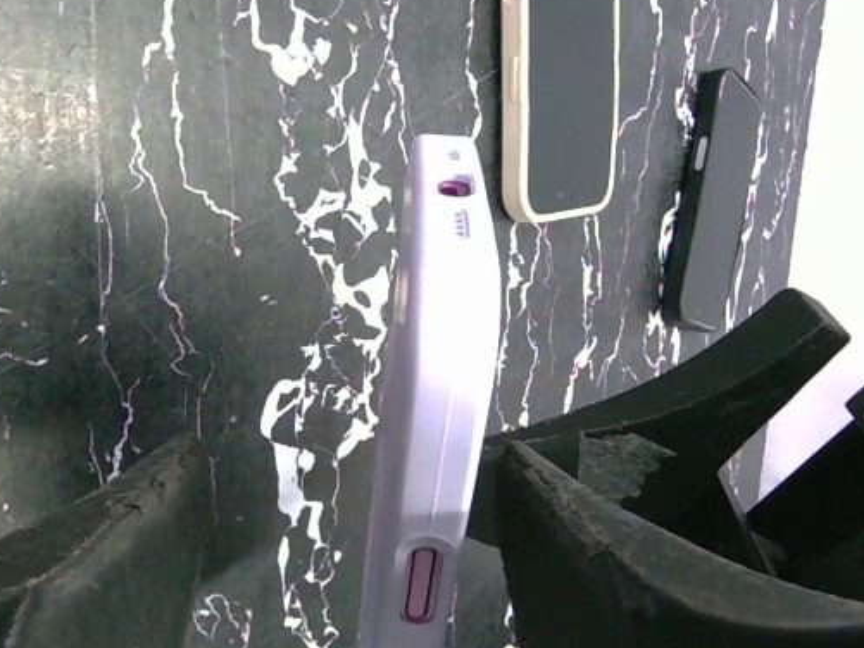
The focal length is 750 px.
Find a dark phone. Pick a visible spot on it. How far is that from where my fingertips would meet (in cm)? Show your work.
Where the fingertips would meet: pixel (348, 456), depth ≈ 14.9 cm
Dark phone: pixel (726, 105), depth ≈ 43.7 cm
Forward = object depth − fingertip depth = 43.7 − 14.9 = 28.8 cm
Right of the fingertips ≈ 21.8 cm
Down from the fingertips ≈ -17.2 cm
Straight-line distance = √(forward² + right² + down²) = √(28.8² + 21.8² + (-17.2)²) = 40.0 cm
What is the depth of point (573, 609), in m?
0.10
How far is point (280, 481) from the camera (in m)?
0.25
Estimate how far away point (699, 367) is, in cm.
19.2
